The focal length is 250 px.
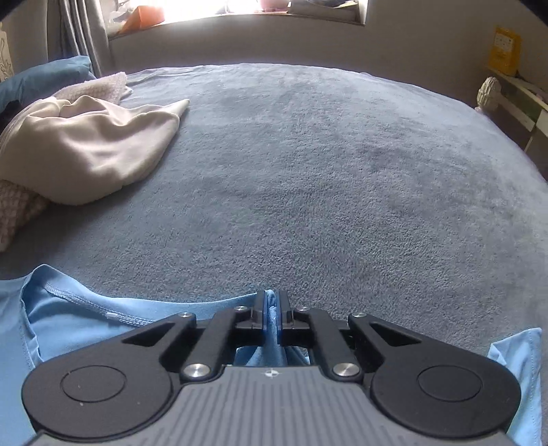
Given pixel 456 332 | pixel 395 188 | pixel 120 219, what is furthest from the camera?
pixel 395 188

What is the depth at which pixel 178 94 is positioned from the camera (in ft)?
1.400

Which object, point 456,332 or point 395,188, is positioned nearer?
point 456,332

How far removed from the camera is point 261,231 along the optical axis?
208mm

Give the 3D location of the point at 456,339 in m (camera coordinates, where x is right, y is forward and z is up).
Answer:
(0.139, 0.144, -0.078)

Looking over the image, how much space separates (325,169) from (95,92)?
1.680 feet

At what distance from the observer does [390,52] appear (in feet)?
3.075

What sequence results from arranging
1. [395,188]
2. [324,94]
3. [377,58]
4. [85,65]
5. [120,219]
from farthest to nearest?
1. [377,58]
2. [85,65]
3. [324,94]
4. [395,188]
5. [120,219]

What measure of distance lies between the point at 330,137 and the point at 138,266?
26.8cm

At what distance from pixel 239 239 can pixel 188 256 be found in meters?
0.043

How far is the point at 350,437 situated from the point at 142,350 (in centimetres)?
5.8

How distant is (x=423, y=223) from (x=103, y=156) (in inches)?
13.55

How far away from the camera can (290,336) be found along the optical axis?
91mm

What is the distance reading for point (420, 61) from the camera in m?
0.917

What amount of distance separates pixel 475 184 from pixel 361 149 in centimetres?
17.5

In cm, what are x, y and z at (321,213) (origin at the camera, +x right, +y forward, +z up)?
(4.4, 22.1, 2.0)

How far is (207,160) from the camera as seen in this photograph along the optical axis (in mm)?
272

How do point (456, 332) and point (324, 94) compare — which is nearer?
point (456, 332)

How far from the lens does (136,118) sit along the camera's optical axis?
28.7 centimetres

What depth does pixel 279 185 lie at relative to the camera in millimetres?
243

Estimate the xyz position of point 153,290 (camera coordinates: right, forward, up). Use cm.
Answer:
(-8.7, 17.2, -4.0)

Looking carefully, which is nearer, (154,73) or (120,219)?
(120,219)

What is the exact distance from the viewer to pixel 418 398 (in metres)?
0.044
